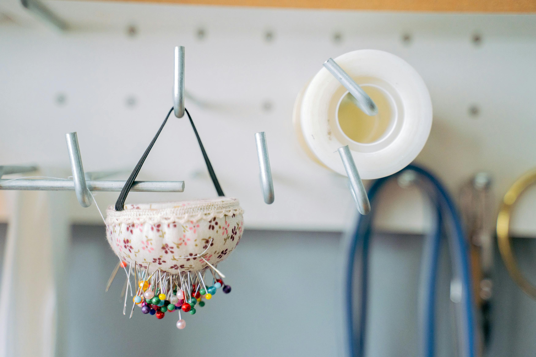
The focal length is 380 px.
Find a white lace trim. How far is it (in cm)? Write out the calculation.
Position in the image: (173, 212)
Endpoints: (106, 216), (243, 210)
Apparent span = √((243 - 106)² + (216 - 210)²) = 137 px
Physical span ≈ 5.5 cm
Depth = focal length · physical span / apparent span = 380 · 5.5 / 137 = 15.3 cm
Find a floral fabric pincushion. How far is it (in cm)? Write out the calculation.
Position in the image: (176, 233)
Endpoints: (107, 238), (242, 227)
Apparent span = √((242 - 107)² + (238 - 227)²) = 135 px
Physical span ≈ 5.4 cm
Depth = focal length · physical span / apparent span = 380 · 5.4 / 135 = 15.2 cm
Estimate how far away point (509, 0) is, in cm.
20.5
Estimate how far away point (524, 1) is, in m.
0.20
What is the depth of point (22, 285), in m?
0.21
